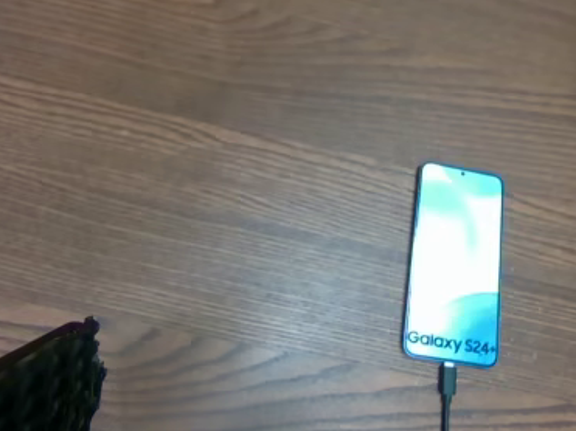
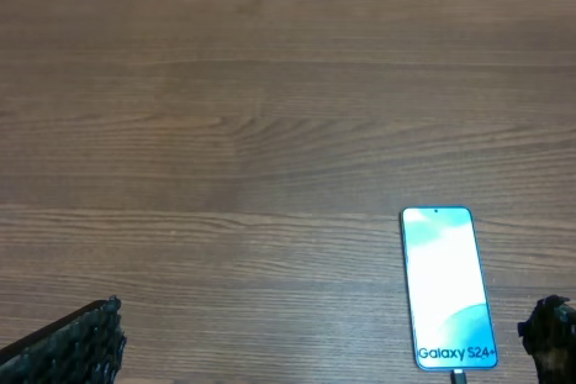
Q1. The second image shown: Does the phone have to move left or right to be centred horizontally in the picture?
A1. left

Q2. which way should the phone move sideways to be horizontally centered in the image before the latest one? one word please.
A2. left

